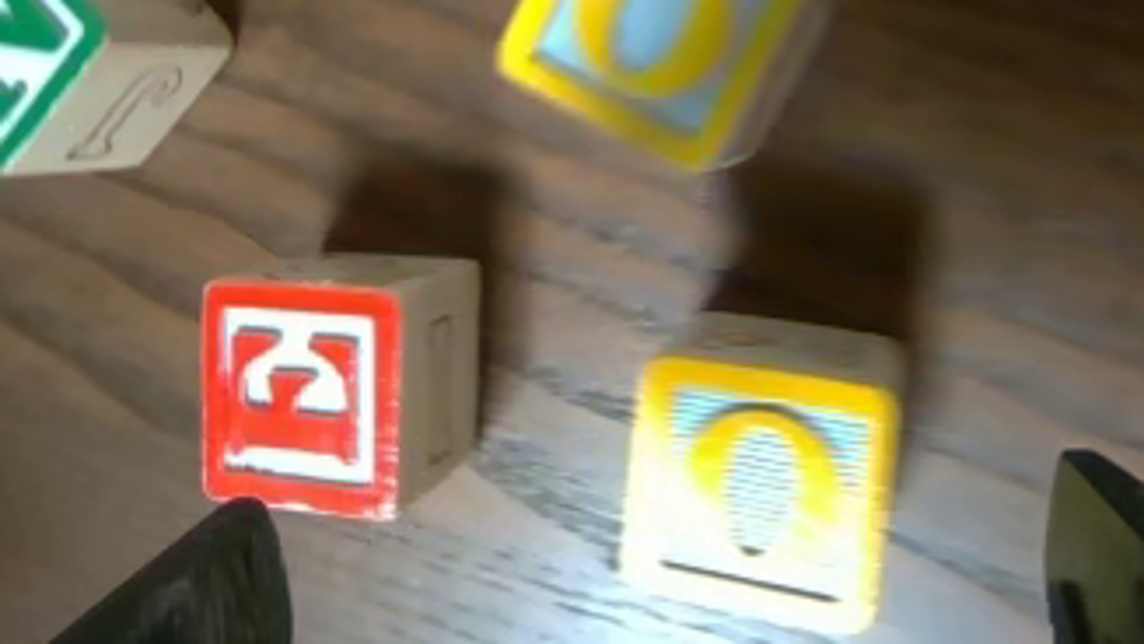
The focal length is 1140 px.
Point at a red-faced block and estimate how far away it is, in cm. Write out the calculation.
Location: (337, 337)
Opposite edges: (204, 388), (474, 388)
Size in pixels = 474 - 204 = 270 px
True size ≈ 3.7 cm
Depth = focal length * true size / size in pixels = 1140 * 3.7 / 270 = 15.6 cm
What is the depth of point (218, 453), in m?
0.15
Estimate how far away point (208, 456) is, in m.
0.15
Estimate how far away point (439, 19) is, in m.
0.17
